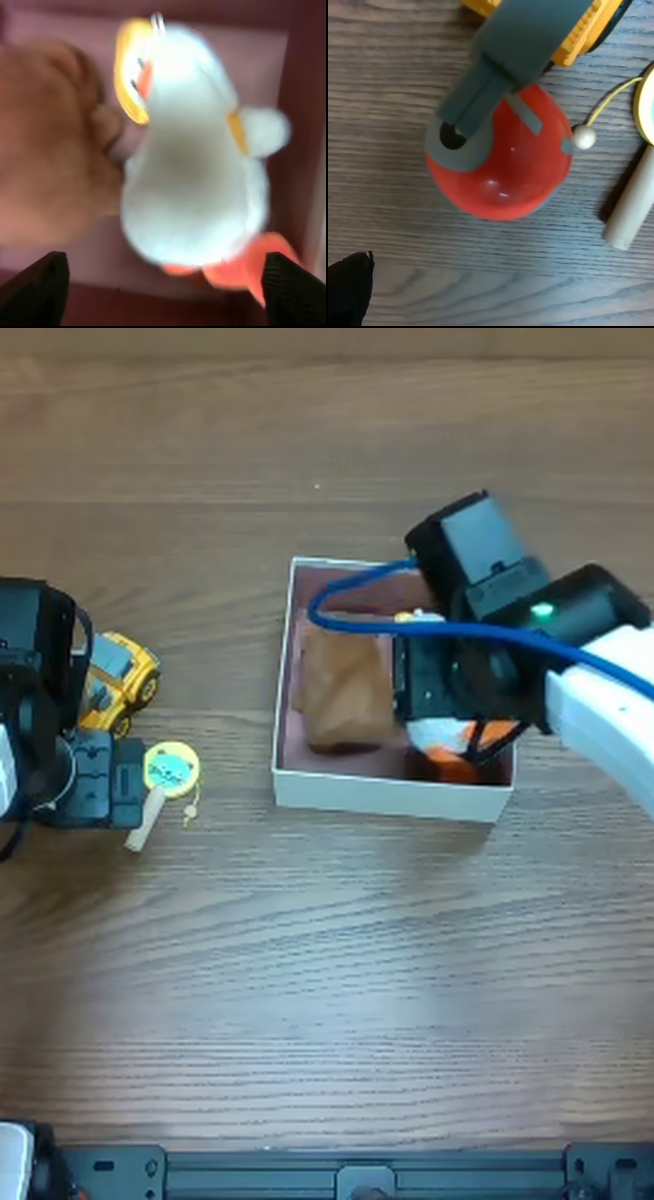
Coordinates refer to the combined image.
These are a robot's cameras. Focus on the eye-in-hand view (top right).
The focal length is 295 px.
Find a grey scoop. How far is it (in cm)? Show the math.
Position in the image: (521, 45)
Endpoints: (477, 31), (538, 76)
Size in the image = √((538 - 477)² + (76 - 31)²) = 76 px
True size ≈ 1.4 cm
Distance = focal length × true size / size in the image = 295 × 1.4 / 76 = 5.4 cm
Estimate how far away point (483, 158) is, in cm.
9.5
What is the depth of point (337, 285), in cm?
7.7
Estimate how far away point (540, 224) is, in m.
0.166
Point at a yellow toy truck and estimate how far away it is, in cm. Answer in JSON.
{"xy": [579, 36], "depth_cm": 9.1}
